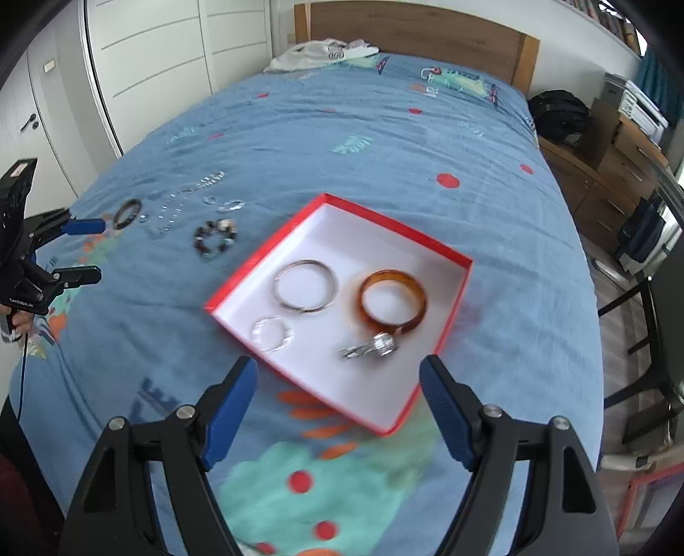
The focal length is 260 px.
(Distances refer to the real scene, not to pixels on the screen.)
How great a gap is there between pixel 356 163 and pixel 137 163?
2.034 feet

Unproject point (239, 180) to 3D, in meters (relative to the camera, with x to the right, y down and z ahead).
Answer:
(-0.170, -0.184, 0.400)

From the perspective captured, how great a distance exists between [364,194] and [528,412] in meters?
0.356

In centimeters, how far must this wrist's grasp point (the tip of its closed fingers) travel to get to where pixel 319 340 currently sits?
12.7

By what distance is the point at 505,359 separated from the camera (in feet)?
0.733

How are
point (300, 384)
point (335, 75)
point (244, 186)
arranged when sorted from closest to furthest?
1. point (300, 384)
2. point (244, 186)
3. point (335, 75)

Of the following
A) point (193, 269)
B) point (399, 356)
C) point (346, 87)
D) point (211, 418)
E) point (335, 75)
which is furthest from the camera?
point (335, 75)

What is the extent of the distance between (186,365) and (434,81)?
1322 mm

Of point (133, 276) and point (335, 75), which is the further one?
point (335, 75)

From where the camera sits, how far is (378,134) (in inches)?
19.87

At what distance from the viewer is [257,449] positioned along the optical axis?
7.66 inches

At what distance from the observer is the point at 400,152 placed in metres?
0.459

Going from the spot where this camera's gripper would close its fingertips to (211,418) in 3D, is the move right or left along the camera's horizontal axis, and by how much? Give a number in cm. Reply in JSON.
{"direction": "left", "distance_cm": 4.1}

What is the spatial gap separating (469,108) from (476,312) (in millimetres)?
875

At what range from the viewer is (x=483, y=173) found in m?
0.436

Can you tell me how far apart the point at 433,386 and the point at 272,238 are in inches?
9.24

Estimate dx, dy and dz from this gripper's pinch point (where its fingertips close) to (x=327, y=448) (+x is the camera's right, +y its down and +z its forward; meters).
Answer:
(-0.011, 0.100, 0.066)

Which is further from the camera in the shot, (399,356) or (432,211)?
(432,211)

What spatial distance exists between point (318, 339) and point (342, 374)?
0.043 m

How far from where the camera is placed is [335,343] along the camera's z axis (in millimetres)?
253

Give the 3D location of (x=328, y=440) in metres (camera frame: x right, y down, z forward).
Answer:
(-0.009, 0.130, 0.198)

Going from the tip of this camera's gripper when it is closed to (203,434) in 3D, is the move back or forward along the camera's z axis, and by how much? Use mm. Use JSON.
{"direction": "back", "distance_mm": 67}

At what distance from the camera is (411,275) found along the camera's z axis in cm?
28.2

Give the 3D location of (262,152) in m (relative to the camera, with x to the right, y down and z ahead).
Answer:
(-0.150, -0.268, 0.454)

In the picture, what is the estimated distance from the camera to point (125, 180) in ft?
1.520

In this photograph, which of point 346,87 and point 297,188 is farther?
point 346,87

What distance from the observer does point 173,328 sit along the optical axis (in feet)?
0.841
